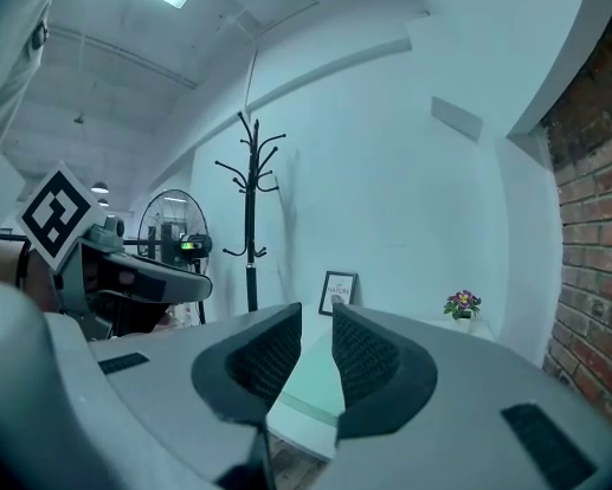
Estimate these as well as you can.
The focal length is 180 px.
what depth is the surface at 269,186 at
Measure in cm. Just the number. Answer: 109.1
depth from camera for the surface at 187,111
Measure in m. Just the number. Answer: 2.002
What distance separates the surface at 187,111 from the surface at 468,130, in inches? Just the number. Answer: 129.8
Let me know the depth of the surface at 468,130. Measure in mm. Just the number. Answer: 450
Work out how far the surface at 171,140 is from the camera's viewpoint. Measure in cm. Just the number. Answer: 233.1
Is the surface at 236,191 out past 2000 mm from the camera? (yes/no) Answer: No
